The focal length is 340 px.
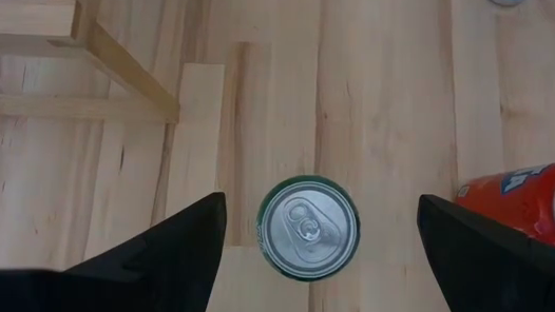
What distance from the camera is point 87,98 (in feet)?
1.130

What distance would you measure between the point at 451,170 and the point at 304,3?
0.224m

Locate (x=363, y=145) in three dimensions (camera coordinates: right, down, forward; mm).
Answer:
(83, -10, 325)

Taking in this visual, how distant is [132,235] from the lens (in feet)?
1.058

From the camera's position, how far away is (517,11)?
1.119 ft

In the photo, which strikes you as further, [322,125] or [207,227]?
[322,125]

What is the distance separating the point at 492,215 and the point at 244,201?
207 mm

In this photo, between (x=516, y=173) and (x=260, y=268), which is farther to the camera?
(x=260, y=268)

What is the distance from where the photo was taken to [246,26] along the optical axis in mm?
352

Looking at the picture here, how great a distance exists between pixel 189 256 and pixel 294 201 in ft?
0.413

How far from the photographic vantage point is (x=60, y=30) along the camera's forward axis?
0.574 ft

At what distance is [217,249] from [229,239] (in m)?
0.228

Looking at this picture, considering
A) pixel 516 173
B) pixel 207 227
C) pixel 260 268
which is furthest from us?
pixel 260 268

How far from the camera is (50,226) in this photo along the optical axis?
327mm

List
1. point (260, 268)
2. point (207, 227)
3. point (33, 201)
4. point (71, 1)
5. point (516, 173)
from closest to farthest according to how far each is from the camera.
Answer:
point (207, 227), point (71, 1), point (516, 173), point (260, 268), point (33, 201)

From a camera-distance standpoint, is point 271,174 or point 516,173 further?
point 271,174

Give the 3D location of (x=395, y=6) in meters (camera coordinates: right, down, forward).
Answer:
(0.124, -0.157, 0.348)

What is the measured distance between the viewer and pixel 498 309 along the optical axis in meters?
0.070

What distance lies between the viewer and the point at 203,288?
0.285 ft

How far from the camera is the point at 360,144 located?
325mm

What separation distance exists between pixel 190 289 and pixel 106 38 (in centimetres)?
18.2

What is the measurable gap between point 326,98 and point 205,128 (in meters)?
0.122

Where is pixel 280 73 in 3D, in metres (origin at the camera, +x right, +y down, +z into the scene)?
(0.003, -0.083, 0.342)
